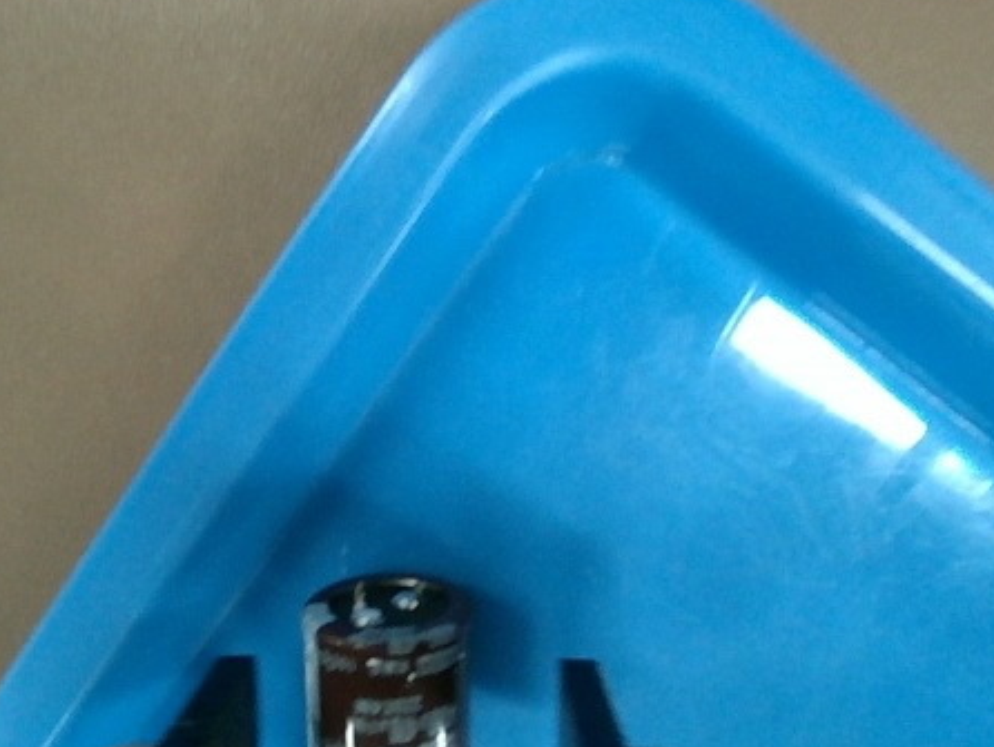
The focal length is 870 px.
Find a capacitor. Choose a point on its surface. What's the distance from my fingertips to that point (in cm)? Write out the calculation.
Where the fingertips would meet: at (405, 730), depth ≈ 16.4 cm
Capacitor: at (391, 728), depth ≈ 13.8 cm
Ahead = object depth − fingertip depth = 13.8 − 16.4 = -2.6 cm
Right of the fingertips ≈ -0.1 cm
Down from the fingertips ≈ -1.1 cm
Distance = √(ahead² + right² + down²) = √((-2.6)² + (-0.1)² + (-1.1)²) = 2.8 cm
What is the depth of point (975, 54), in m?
0.143
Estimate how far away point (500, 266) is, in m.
0.151
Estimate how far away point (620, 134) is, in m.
0.135
